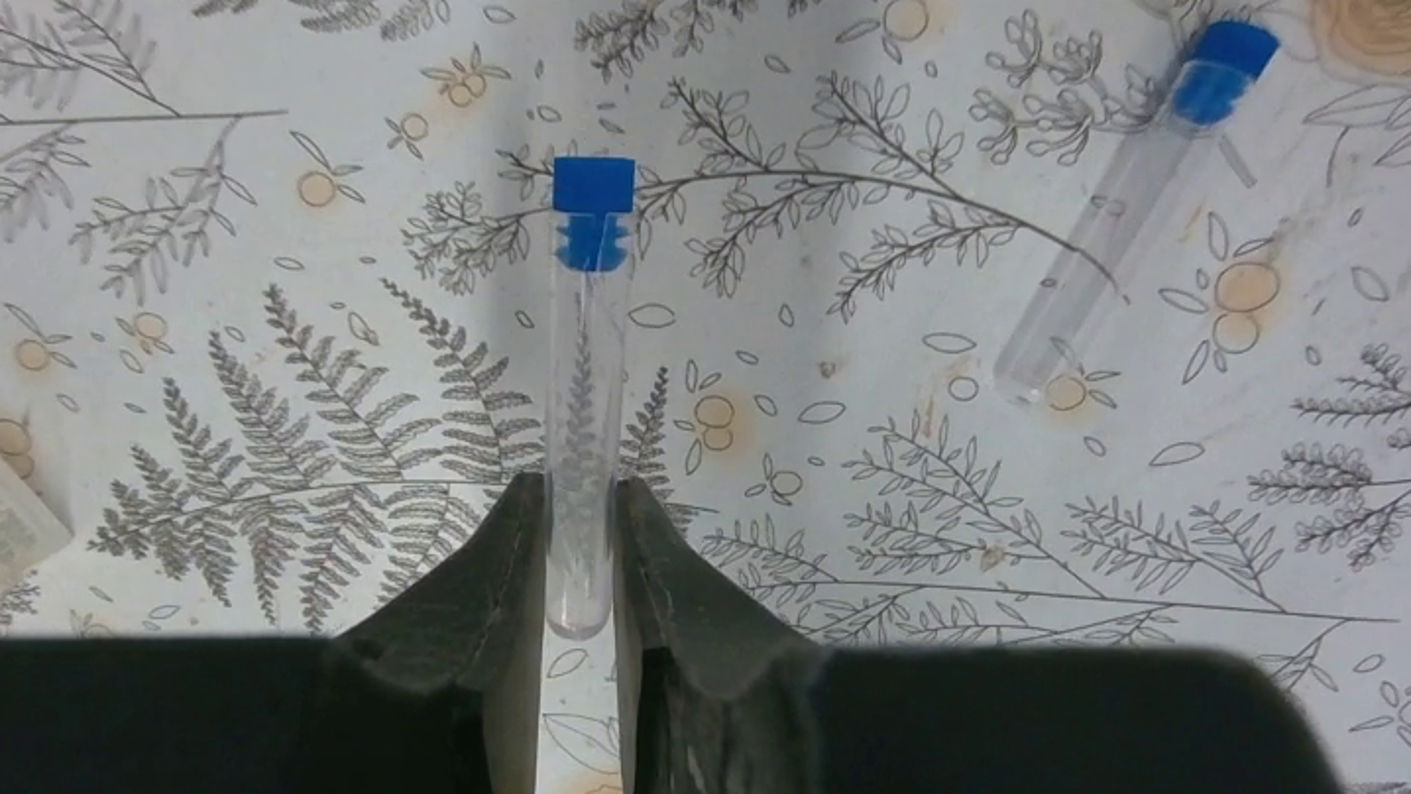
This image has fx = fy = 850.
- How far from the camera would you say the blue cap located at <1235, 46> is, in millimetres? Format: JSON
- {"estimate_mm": 168}
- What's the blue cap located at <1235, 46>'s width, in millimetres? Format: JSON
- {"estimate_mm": 13}
